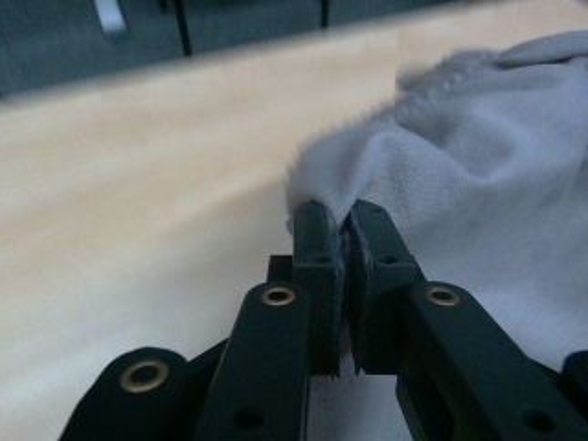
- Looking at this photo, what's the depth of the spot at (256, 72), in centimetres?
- 33.8 cm
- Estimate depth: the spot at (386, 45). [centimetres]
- 37.6 cm
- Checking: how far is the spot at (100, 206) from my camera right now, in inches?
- 9.9 in
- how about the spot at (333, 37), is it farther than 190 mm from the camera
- yes
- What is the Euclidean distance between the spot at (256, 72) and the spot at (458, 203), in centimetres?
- 25.1 cm
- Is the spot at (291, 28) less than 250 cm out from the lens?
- yes
